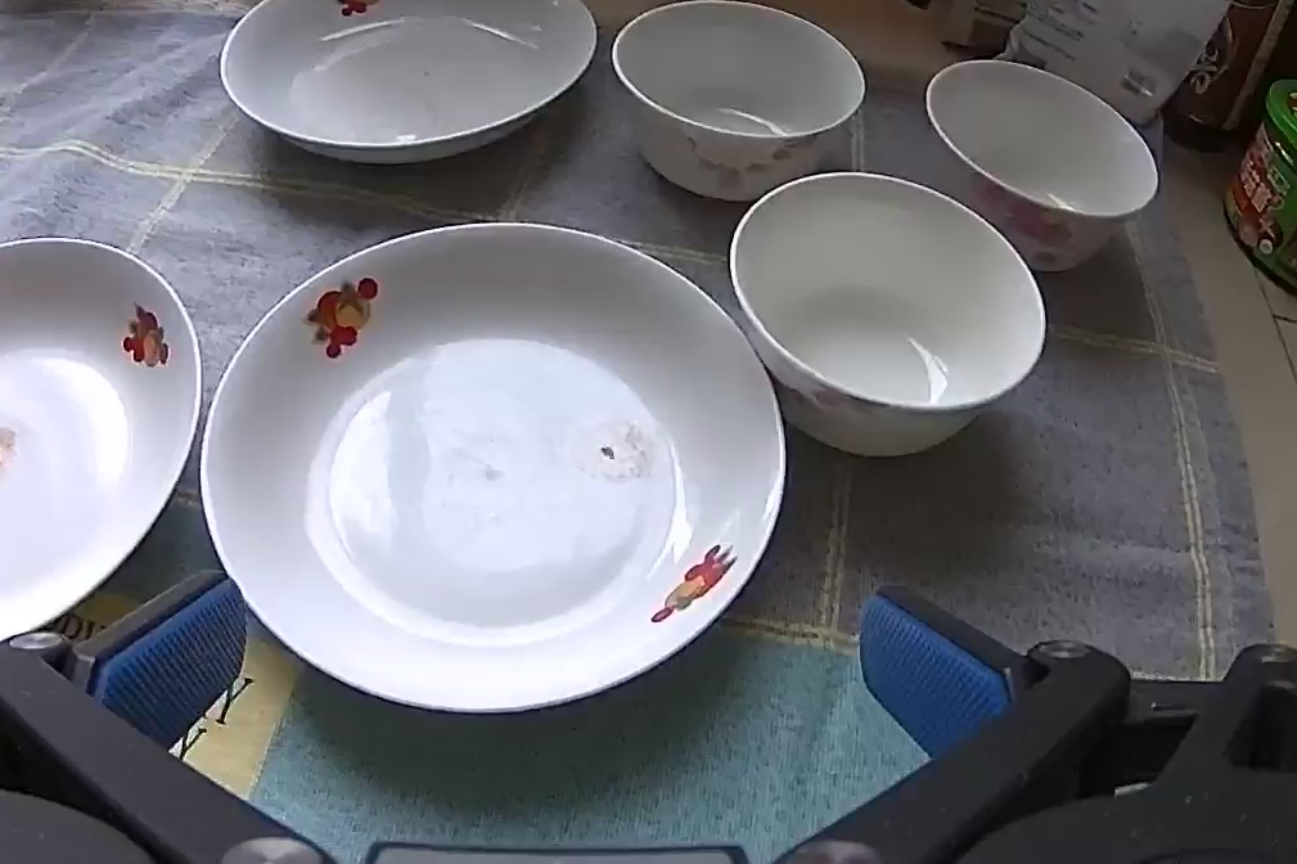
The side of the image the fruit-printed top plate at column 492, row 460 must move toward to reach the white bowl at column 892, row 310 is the right.
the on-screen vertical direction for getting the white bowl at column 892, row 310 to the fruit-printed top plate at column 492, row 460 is down
